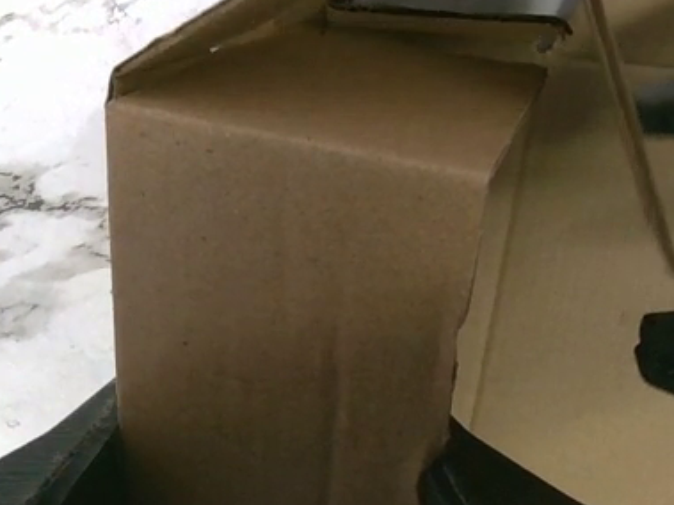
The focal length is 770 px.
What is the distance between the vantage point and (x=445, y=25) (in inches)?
6.69

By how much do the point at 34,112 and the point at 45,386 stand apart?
0.08 metres

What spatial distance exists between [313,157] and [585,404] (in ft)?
0.49

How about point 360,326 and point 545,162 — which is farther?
point 545,162

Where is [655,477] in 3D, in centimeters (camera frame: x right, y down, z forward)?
(8.8, 6.2, 21.3)

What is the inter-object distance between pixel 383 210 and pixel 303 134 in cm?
1.2

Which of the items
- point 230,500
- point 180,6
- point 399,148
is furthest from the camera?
point 180,6

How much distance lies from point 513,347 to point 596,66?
72 millimetres

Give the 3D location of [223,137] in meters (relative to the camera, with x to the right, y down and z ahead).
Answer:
(-0.013, -0.013, 0.088)

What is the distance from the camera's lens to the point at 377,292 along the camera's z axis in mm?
90

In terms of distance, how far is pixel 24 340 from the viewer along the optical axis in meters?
0.20

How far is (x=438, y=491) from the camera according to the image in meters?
0.09

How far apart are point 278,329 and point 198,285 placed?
12 millimetres

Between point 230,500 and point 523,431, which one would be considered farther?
point 523,431

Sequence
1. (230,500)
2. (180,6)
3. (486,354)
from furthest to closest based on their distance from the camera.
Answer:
(486,354), (180,6), (230,500)

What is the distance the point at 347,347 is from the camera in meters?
0.09

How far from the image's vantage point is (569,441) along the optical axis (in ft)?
0.69

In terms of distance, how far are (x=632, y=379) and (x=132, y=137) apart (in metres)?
0.16

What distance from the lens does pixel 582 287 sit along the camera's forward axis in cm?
19.5

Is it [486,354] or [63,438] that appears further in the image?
[486,354]

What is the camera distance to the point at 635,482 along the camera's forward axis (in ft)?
0.70

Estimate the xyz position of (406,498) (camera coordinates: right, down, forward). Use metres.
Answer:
(0.009, 0.032, 0.100)

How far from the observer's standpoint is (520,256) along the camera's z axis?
193 millimetres
